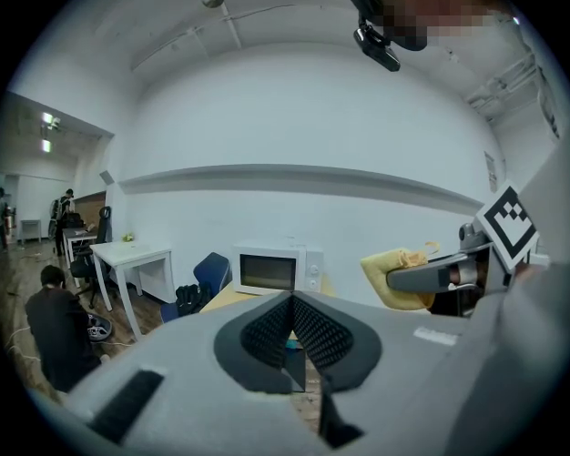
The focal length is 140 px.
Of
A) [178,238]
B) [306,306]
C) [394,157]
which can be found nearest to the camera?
[306,306]

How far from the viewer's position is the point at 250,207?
1.081 meters

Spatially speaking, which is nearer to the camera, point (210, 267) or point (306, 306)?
point (306, 306)

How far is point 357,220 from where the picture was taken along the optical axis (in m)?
0.991

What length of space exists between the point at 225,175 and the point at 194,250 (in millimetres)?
758

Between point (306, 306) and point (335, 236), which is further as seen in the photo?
point (335, 236)

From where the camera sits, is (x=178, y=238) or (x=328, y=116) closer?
(x=328, y=116)

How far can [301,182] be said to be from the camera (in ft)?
3.377

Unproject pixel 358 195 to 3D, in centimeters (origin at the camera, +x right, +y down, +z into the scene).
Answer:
(57.2, -25.6, 98.3)

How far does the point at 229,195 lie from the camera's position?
3.602 ft

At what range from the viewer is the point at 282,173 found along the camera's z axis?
41.03 inches

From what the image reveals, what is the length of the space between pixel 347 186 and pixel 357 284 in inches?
31.49

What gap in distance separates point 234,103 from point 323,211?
120.0cm

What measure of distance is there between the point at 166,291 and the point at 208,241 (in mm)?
874

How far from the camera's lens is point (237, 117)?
0.899 metres

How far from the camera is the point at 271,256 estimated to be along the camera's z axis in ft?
2.103

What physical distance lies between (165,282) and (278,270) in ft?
4.696

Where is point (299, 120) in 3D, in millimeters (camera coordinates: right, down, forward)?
(102, -789, 852)

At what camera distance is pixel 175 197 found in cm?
116.9

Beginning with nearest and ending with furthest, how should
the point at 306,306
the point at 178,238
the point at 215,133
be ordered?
the point at 306,306, the point at 215,133, the point at 178,238

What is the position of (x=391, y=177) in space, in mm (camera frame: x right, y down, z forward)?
(792, -381, 840)

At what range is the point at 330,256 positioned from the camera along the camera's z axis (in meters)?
1.022

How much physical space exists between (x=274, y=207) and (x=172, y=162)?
104.2 cm
